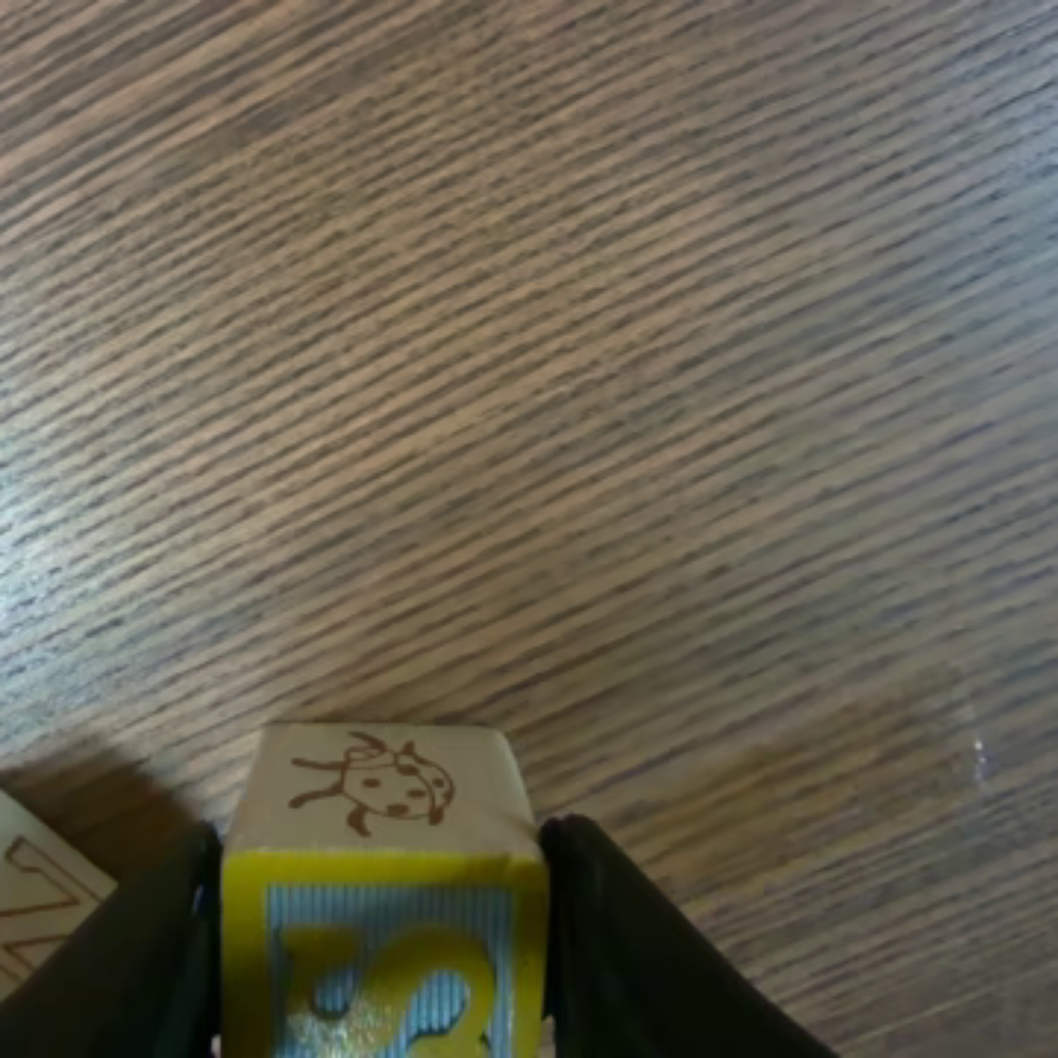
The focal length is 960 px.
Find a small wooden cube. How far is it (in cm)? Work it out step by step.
Location: (383, 862)
Opposite edges: (224, 890), (548, 890)
Apparent size = 548 - 224 = 324 px
Actual size ≈ 2.9 cm
Depth = focal length * actual size / apparent size = 960 * 2.9 / 324 = 8.6 cm
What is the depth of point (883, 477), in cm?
10.9
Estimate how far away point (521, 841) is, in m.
0.087
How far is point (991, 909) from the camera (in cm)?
11.9
